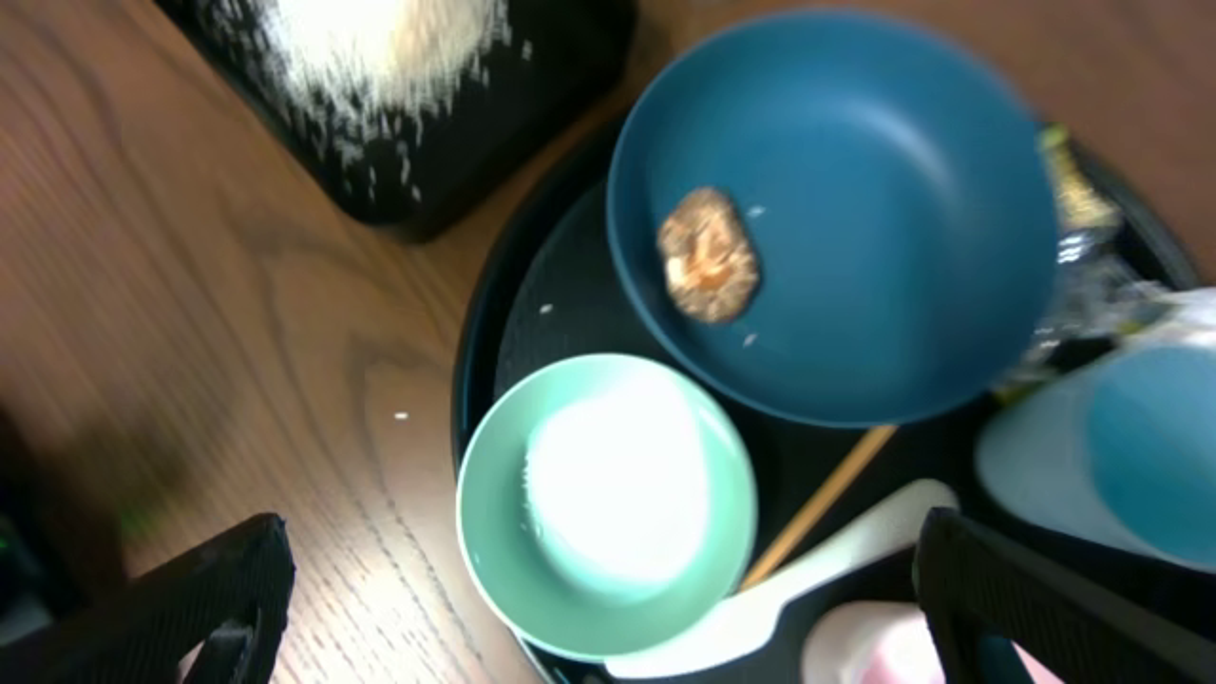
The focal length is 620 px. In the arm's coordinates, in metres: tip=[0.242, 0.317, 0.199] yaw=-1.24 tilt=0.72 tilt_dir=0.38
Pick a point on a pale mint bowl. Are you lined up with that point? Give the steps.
Pale mint bowl: pixel (608, 498)
Spot straight below the gripper: (621, 538)
Gap right in the picture ≈ -0.005 m
Gap up in the picture ≈ 0.019 m
Picture right, in the arm's axes = (cos(yaw), sin(yaw)) = (cos(-1.24), sin(-1.24)) = (0.325, -0.946)
Picture up, in the arm's axes = (-sin(yaw), cos(yaw)) = (0.946, 0.325)
Move = gap right × picture right + gap up × picture up = -0.005 × (0.325, -0.946) + 0.019 × (0.946, 0.325) = (0.016, 0.011) m
New position = tip + move = (0.242, 0.317) + (0.016, 0.011) = (0.258, 0.328) m
Distance to move = √(0.016² + 0.011²) = 0.019 m
Lined up (within 0.02 m)? 0.019 < 0.02, so yes
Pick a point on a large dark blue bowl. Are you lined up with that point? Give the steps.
Large dark blue bowl: pixel (835, 209)
Spot straight below the gripper: (621, 538)
Gap right in the picture ≈ 0.114 m
Gap up in the picture ≈ 0.166 m
Picture right, in the arm's axes = (cos(yaw), sin(yaw)) = (cos(-1.24), sin(-1.24)) = (0.325, -0.946)
Picture up, in the arm's axes = (-sin(yaw), cos(yaw)) = (0.946, 0.325)
Move = gap right × picture right + gap up × picture up = 0.114 × (0.325, -0.946) + 0.166 × (0.946, 0.325) = (0.194, -0.054) m
New position = tip + move = (0.242, 0.317) + (0.194, -0.054) = (0.436, 0.263) m
Distance to move = √(0.194² + (-0.054)²) = 0.201 m
Lined up (within 0.02 m)? 0.201 ≥ 0.02, so no
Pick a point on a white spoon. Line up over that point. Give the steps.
White spoon: pixel (835, 559)
Spot straight below the gripper: (621, 538)
Gap right in the picture ≈ 0.099 m
Gap up in the picture ≈ -0.008 m
Picture right, in the arm's axes = (cos(yaw), sin(yaw)) = (cos(-1.24), sin(-1.24)) = (0.325, -0.946)
Picture up, in the arm's axes = (-sin(yaw), cos(yaw)) = (0.946, 0.325)
Move = gap right × picture right + gap up × picture up = 0.099 × (0.325, -0.946) + (-0.008) × (0.946, 0.325) = (0.025, -0.096) m
New position = tip + move = (0.242, 0.317) + (0.025, -0.096) = (0.267, 0.221) m
Distance to move = √(0.025² + (-0.096)²) = 0.099 m
Lined up before moving (within 0.02 m)? 0.099 ≥ 0.02, so no
